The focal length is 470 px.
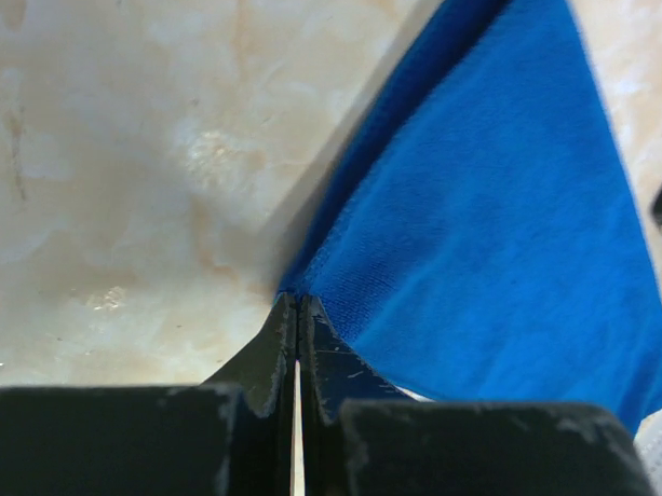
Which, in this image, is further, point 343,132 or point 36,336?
point 343,132

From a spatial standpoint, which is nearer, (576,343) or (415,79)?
(415,79)

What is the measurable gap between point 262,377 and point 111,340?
79 mm

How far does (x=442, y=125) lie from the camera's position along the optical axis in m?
0.17

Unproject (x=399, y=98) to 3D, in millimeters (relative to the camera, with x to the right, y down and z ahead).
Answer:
(22, -50, 157)

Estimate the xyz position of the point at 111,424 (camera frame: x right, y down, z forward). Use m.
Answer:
(-0.015, 0.012, 0.031)

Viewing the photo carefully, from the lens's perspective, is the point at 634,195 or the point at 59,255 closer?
the point at 59,255

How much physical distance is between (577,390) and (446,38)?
0.32 meters

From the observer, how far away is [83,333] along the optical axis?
13.2cm

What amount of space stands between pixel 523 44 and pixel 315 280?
0.12 m

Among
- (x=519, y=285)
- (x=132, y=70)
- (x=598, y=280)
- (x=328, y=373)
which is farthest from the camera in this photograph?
(x=598, y=280)

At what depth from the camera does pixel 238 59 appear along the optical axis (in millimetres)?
121

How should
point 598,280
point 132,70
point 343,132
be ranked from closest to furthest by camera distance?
point 132,70
point 343,132
point 598,280

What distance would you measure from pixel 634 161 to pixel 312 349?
0.25 meters

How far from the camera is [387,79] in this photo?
5.93 inches

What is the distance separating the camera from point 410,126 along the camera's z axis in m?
0.16

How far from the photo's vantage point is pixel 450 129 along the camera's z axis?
17.6 cm

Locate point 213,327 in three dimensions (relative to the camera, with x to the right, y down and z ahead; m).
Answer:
(-0.041, 0.027, 0.158)

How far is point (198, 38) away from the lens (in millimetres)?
113

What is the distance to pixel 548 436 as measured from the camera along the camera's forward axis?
33 millimetres

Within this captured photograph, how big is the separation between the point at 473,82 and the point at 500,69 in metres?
0.01

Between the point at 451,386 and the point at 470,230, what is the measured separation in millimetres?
97

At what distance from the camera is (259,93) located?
0.13 metres
